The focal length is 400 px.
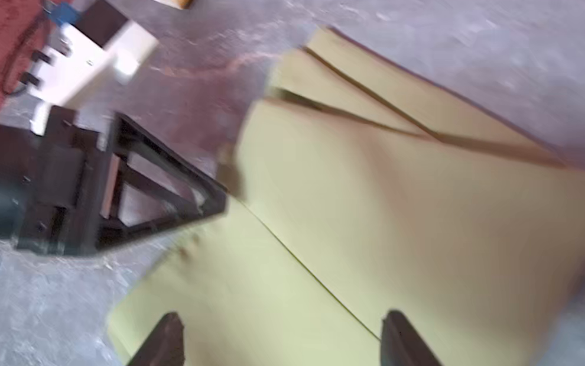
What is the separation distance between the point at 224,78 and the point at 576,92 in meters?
0.243

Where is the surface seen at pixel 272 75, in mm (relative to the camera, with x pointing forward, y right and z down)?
(309, -16, -82)

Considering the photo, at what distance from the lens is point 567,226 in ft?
0.615

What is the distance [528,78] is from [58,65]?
28.6 cm

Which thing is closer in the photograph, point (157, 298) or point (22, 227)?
point (22, 227)

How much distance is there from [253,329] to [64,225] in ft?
0.361

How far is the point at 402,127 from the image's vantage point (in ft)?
0.805

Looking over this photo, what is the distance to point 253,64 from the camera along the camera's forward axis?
32.1 cm

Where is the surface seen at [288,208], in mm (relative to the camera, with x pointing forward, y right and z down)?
(239, -3, 12)

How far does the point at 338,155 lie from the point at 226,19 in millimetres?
195

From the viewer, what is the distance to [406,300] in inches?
8.02

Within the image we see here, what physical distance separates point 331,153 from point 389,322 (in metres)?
0.142

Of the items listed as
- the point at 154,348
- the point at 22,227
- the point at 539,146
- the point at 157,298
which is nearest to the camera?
the point at 154,348

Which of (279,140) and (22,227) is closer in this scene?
(22,227)

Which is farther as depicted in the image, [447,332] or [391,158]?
[391,158]

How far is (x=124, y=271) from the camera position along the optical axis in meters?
0.316

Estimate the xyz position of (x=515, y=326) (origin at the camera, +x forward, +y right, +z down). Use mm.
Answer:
(185, 94, 54)

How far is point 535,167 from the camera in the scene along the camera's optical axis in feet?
0.652

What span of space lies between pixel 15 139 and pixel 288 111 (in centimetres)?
15.2

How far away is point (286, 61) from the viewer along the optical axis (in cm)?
29.2

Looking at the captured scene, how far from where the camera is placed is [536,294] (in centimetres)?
18.5

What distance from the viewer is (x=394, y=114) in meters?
0.254

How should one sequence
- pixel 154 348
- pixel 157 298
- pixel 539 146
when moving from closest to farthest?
1. pixel 154 348
2. pixel 539 146
3. pixel 157 298
